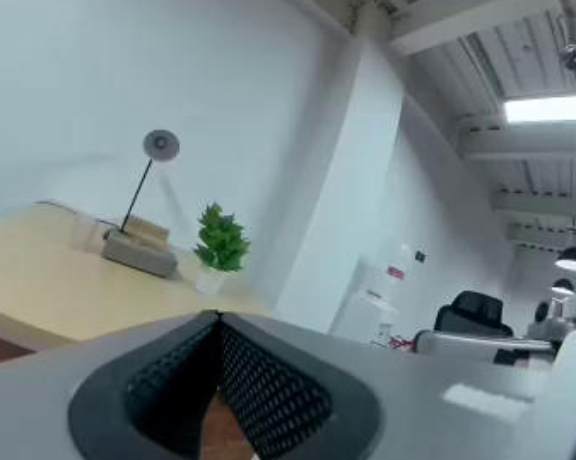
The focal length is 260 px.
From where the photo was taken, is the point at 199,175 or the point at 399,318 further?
the point at 399,318

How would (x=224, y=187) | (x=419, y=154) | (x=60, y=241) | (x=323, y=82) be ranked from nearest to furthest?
(x=60, y=241)
(x=224, y=187)
(x=323, y=82)
(x=419, y=154)

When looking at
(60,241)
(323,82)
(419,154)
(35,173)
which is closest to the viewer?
(60,241)

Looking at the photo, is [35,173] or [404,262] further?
[404,262]

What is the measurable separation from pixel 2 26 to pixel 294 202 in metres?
1.910

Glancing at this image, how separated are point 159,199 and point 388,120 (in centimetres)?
164.9

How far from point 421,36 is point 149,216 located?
2.213 metres

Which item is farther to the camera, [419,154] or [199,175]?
[419,154]

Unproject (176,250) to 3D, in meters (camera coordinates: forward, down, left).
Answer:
(1.180, 0.111, 0.533)

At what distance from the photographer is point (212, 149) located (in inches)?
50.70

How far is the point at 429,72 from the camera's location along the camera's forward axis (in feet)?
7.690

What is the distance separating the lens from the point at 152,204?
3.787ft

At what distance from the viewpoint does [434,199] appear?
2.788 m

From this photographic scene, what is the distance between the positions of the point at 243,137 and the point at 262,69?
45.4cm

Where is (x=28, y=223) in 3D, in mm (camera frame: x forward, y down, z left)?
(511, 6, 748)

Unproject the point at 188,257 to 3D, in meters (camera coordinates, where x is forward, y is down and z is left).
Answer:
(1.171, 0.141, 0.465)

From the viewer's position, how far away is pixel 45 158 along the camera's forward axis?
794 mm

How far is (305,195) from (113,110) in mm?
1168

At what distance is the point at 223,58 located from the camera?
1.212 meters

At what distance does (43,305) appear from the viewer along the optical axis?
296 mm

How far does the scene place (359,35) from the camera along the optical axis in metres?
1.639

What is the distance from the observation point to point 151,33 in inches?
37.33

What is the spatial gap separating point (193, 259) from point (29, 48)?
1.337 metres
